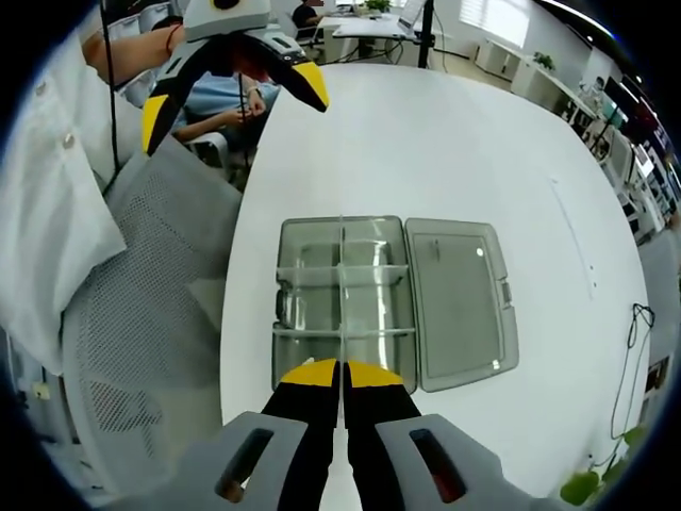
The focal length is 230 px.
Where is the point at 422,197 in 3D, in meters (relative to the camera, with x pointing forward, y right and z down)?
(0.271, 0.106, -0.082)

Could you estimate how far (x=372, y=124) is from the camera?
0.34 metres

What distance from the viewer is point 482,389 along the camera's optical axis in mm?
177

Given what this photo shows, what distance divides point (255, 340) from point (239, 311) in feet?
0.12

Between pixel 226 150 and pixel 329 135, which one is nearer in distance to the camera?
pixel 329 135

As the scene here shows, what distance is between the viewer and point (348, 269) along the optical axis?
20.2cm

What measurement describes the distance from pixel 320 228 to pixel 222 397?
21.2 cm

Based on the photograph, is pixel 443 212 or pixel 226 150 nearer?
pixel 443 212

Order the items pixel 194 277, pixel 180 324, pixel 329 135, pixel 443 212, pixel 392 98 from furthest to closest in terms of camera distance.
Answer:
pixel 392 98
pixel 329 135
pixel 443 212
pixel 194 277
pixel 180 324

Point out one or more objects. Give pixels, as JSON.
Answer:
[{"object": "thin clear divider", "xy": [341, 299]}, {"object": "mesh chair", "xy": [138, 319]}]

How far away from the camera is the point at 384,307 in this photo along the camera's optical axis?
0.716 ft

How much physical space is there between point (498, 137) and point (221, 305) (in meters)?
0.58

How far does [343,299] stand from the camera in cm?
22.1

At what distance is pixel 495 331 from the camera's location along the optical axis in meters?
0.18

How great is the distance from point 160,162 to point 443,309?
333 mm

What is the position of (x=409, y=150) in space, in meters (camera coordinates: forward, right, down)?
(0.308, 0.105, -0.170)

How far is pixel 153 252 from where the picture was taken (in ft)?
0.58

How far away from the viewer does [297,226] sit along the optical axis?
21.2 cm
